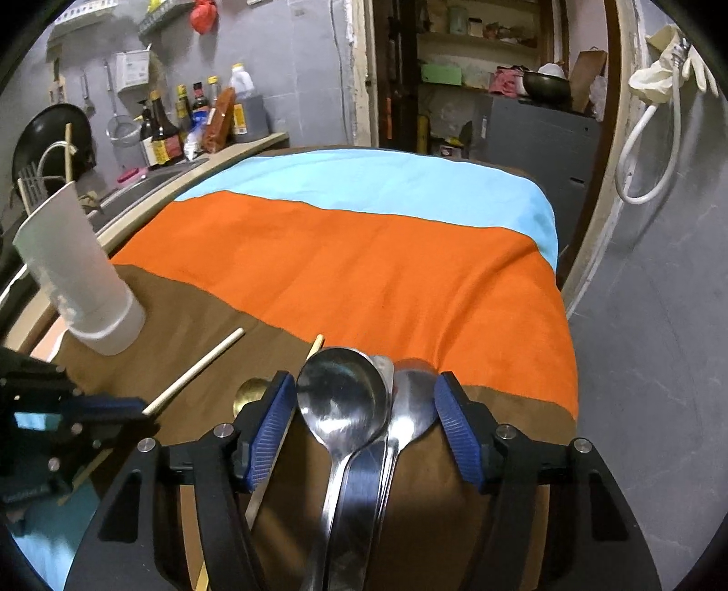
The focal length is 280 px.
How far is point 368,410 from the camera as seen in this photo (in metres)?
0.108

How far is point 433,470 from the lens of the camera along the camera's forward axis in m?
0.104

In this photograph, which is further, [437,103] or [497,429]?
[437,103]

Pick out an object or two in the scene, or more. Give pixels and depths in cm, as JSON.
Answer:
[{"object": "steel spoons", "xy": [359, 408], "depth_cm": 10.8}]

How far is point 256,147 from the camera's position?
1.972 feet

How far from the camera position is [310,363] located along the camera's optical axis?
118 millimetres

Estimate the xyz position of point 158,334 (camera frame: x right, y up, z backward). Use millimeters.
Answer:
(-151, -22, -167)

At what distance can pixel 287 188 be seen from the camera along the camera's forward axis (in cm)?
31.4

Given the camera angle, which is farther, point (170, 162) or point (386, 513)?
point (170, 162)

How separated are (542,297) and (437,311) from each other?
0.296ft

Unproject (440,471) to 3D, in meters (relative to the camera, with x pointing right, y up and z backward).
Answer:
(0.035, -0.073, -0.103)

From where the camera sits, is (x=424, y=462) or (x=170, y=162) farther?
(x=170, y=162)

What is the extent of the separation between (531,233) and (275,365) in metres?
0.245

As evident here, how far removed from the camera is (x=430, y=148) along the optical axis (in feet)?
5.216

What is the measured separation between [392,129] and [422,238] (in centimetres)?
124.6

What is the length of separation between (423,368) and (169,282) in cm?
22.1

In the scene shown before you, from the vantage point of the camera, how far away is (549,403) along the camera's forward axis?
0.124 meters

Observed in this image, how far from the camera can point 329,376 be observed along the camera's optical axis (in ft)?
0.373
